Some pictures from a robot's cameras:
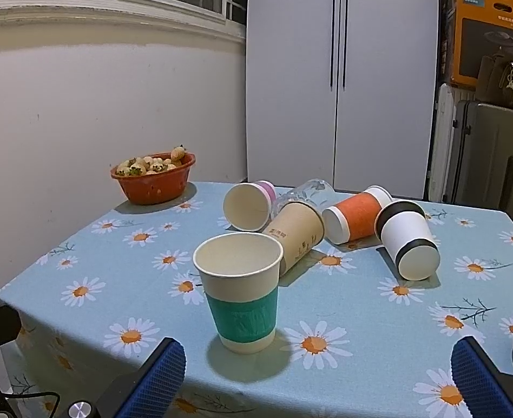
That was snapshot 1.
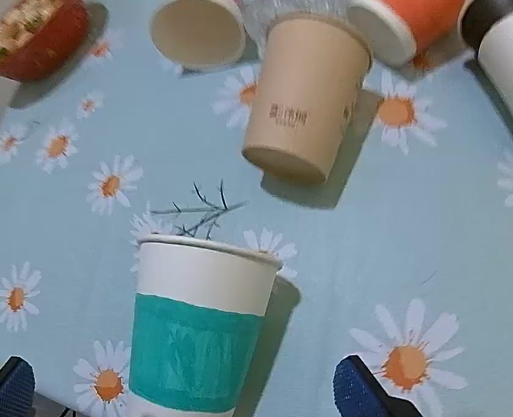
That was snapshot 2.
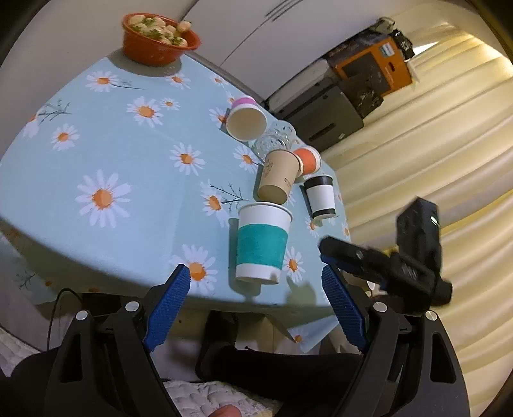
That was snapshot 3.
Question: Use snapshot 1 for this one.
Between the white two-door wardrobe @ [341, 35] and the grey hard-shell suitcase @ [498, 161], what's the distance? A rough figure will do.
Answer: Roughly 993 mm

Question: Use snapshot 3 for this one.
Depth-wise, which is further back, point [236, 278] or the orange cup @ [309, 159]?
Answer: The orange cup @ [309, 159]

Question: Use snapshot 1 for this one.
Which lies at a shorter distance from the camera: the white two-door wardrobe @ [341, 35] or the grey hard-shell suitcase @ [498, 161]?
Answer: The grey hard-shell suitcase

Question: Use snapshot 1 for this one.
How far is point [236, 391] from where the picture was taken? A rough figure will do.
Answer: Roughly 240 mm

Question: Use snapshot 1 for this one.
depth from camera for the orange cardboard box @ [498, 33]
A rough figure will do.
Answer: Roughly 990 mm

